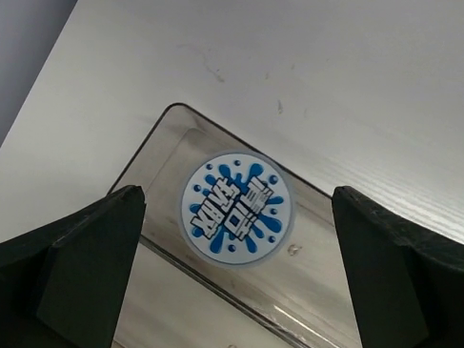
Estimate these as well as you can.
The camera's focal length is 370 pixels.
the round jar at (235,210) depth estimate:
19.8 centimetres
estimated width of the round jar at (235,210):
6.0 centimetres
